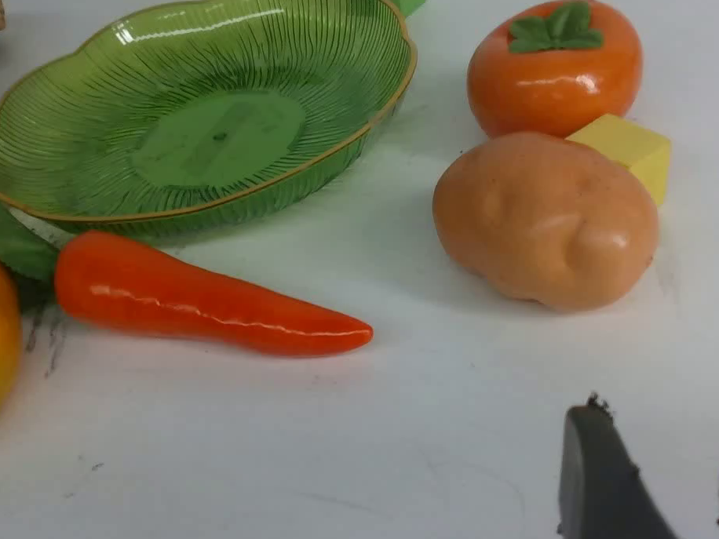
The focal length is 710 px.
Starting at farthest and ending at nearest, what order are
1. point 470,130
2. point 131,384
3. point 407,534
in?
point 470,130
point 131,384
point 407,534

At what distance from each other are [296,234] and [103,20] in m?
0.371

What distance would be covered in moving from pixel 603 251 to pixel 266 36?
0.308 m

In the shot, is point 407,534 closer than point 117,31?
Yes

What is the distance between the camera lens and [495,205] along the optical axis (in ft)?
0.872

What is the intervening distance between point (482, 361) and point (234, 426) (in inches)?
3.95

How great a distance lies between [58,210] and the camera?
38.4 centimetres

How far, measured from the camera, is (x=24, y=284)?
333 millimetres

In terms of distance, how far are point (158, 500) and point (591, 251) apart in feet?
0.591

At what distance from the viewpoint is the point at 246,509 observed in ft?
0.824

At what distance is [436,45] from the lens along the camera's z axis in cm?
47.5

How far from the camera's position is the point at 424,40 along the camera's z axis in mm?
484

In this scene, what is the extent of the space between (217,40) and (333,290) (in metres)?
0.242

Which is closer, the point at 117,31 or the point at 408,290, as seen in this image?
the point at 408,290

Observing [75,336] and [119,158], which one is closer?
[75,336]

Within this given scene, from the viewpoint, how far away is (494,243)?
0.267 metres

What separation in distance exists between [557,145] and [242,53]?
274mm

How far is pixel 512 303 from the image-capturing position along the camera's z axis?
11.71 inches

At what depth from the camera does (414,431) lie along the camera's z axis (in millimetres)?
261

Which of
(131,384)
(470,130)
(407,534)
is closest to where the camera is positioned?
(407,534)

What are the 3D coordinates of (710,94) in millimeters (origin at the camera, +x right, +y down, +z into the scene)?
(188, -94, 379)

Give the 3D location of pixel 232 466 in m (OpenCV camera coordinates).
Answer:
(-0.047, 0.073, 0.266)

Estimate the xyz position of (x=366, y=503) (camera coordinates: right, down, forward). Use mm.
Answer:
(2, 81, 244)
